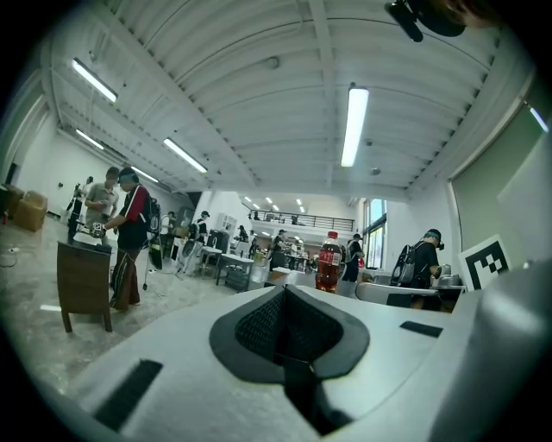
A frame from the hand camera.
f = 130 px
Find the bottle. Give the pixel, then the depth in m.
[328, 262], 0.3 m

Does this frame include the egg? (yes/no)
No.

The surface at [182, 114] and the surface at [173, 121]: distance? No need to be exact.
0.3 m.

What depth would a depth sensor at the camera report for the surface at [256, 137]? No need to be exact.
2.0 m.

